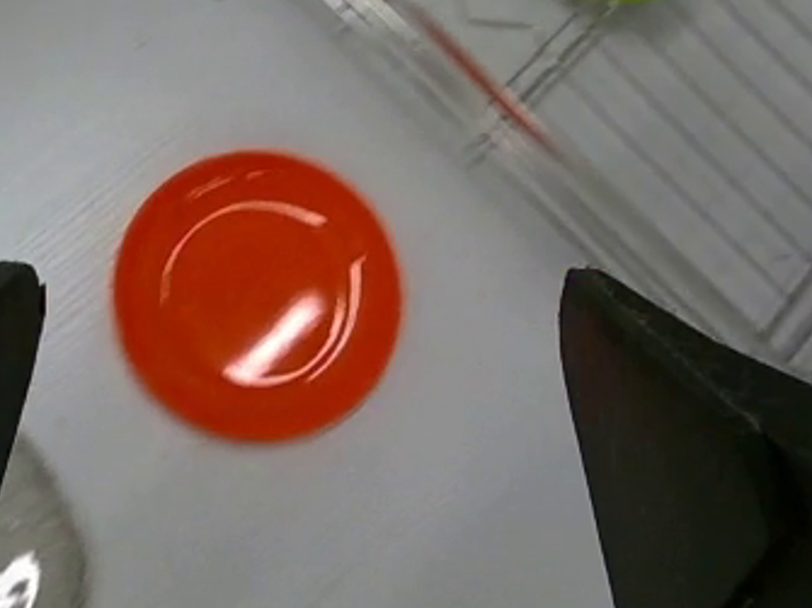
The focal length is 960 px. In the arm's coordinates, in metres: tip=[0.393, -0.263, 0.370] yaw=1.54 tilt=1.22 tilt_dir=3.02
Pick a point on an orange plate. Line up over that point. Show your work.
Orange plate: at (258, 279)
Where the gripper would land: (164, 431)
Gap right in the image ≈ 0.045 m
Gap up in the image ≈ 0.077 m
Image right, in the arm's axes = (cos(yaw), sin(yaw)) = (cos(1.54), sin(1.54)) = (0.031, 1.000)
Image up, in the arm's axes = (-sin(yaw), cos(yaw)) = (-1.000, 0.031)
Move = gap right × image right + gap up × image up = 0.045 × (0.031, 1.000) + 0.077 × (-1.000, 0.031) = (-0.076, 0.047) m
Goal = tip + move = (0.393, -0.263) + (-0.076, 0.047) = (0.317, -0.216) m
Distance to move = √((-0.076)² + 0.047²) = 0.089 m
Already lined up (within 0.02 m)? 0.089 ≥ 0.02, so no
